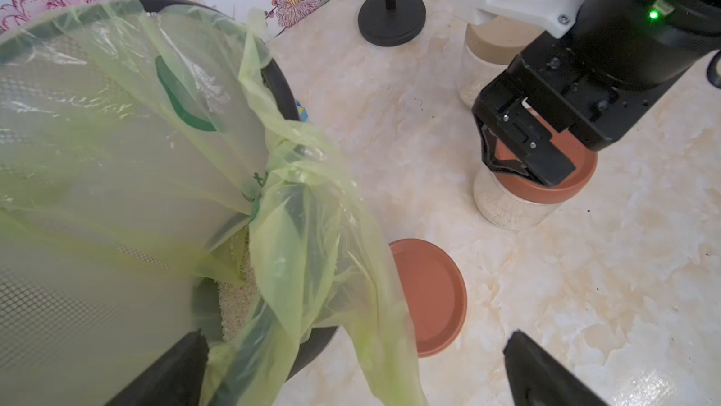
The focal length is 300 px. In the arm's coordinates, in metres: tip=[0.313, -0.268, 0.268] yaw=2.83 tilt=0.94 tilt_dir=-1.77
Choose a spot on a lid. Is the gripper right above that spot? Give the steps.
Lid: at (431, 280)
Going straight down, the gripper lands at: (393, 342)
Gap right in the picture ≈ 0.037 m
Gap up in the picture ≈ 0.041 m
Picture right, in the arm's axes = (cos(yaw), sin(yaw)) = (cos(2.83), sin(2.83)) = (-0.952, 0.307)
Picture up, in the arm's axes = (-sin(yaw), cos(yaw)) = (-0.307, -0.952)
Move = gap right · picture right + gap up · picture up = 0.037 · (-0.952, 0.307) + 0.041 · (-0.307, -0.952) = (-0.048, -0.028) m
Target = tip + move = (0.313, -0.268) + (-0.048, -0.028) = (0.265, -0.296) m
Length of the move = √((-0.048)² + (-0.028)²) = 0.056 m
Lined up (within 0.02 m)? 0.056 ≥ 0.02, so no
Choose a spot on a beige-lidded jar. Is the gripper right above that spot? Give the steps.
Beige-lidded jar: at (492, 57)
Going straight down, the gripper lands at: (393, 342)
Gap right in the picture ≈ 0.123 m
Gap up in the picture ≈ 0.252 m
Picture right, in the arm's axes = (cos(yaw), sin(yaw)) = (cos(2.83), sin(2.83)) = (-0.952, 0.307)
Picture up, in the arm's axes = (-sin(yaw), cos(yaw)) = (-0.307, -0.952)
Move = gap right · picture right + gap up · picture up = 0.123 · (-0.952, 0.307) + 0.252 · (-0.307, -0.952) = (-0.194, -0.202) m
Target = tip + move = (0.313, -0.268) + (-0.194, -0.202) = (0.119, -0.470) m
Length of the move = √((-0.194)² + (-0.202)²) = 0.280 m
Lined up (within 0.02 m)? 0.280 ≥ 0.02, so no
